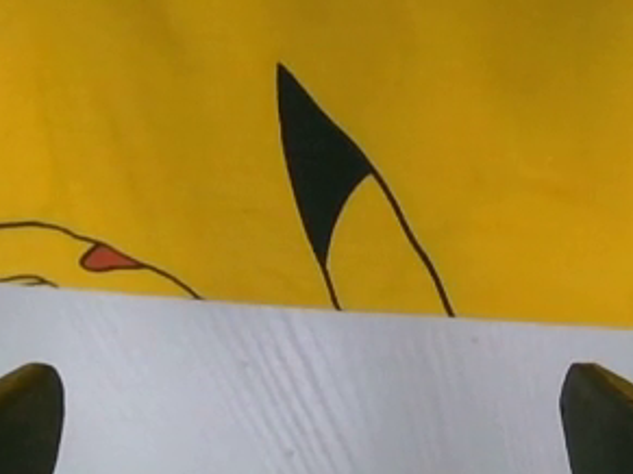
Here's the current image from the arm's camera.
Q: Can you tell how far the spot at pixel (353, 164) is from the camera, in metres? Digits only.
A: 0.21
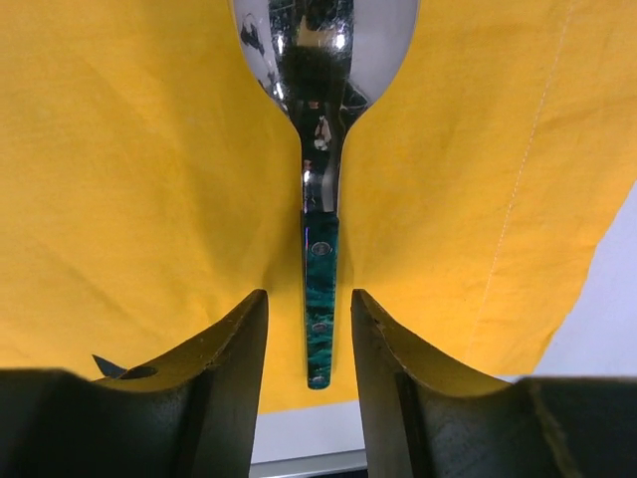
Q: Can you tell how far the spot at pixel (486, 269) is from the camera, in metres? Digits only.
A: 0.16
